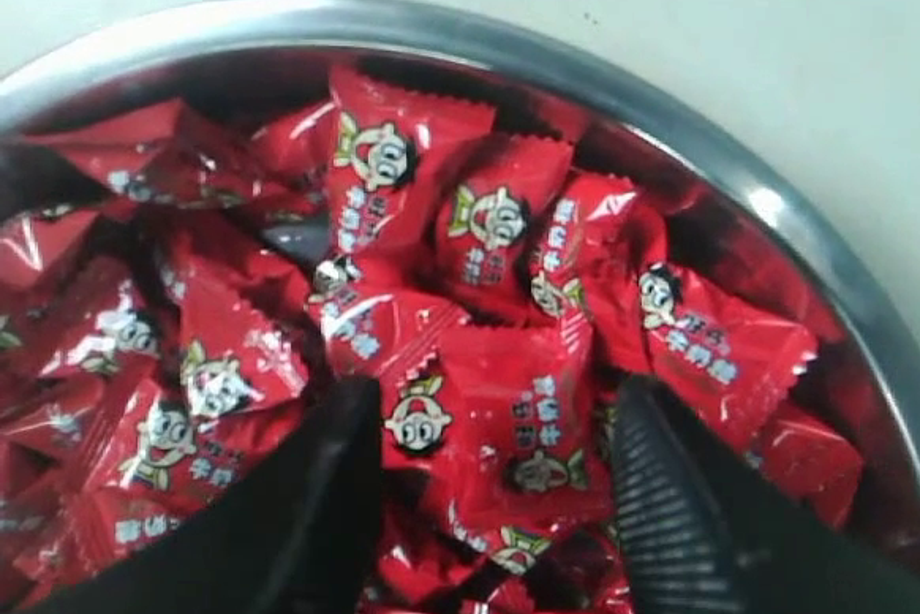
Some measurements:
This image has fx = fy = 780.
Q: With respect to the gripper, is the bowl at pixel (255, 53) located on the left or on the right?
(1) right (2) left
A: 2
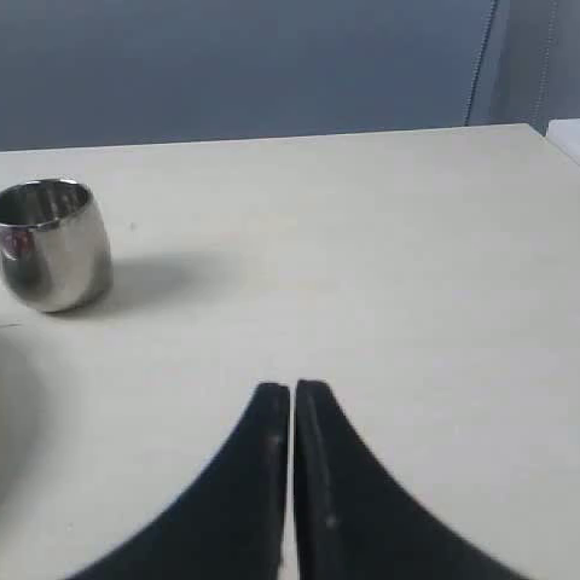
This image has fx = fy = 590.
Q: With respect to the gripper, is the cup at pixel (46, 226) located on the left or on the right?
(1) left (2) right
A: 1
